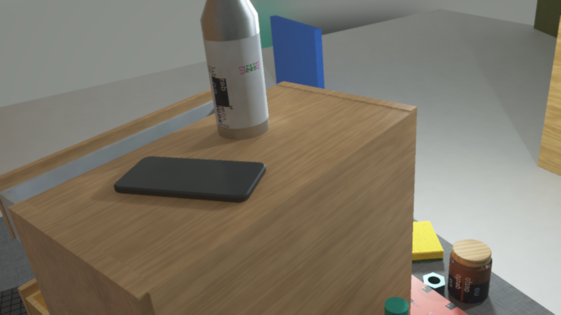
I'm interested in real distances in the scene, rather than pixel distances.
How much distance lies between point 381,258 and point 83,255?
15.74 inches

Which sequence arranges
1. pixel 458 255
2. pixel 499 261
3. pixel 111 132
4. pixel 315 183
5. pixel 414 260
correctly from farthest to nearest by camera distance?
pixel 499 261 > pixel 414 260 > pixel 458 255 > pixel 111 132 > pixel 315 183

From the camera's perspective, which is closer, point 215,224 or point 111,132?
point 215,224

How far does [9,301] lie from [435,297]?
0.85 metres

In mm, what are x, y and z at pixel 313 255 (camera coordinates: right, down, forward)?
(36, 108, 557)

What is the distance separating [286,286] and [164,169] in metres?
0.18

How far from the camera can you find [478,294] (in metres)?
0.93

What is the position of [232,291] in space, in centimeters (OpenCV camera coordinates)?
(-4.4, 12.2, 46.5)

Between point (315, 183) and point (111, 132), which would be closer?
point (315, 183)

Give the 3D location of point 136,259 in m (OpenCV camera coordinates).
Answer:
(-0.121, 0.086, 0.431)

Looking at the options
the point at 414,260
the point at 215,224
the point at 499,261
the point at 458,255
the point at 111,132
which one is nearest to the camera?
the point at 215,224

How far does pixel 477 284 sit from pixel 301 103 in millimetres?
488

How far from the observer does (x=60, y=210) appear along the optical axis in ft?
1.69

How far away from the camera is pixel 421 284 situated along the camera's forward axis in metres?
0.96

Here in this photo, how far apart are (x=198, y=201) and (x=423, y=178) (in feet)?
8.08

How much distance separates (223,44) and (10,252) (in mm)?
955

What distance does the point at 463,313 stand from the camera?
883 millimetres

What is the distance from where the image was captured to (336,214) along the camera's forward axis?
0.57 metres

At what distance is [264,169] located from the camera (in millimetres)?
541

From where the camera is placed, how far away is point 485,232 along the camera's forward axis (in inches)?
91.82

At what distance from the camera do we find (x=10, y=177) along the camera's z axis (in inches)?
25.36

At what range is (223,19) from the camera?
56.4 centimetres
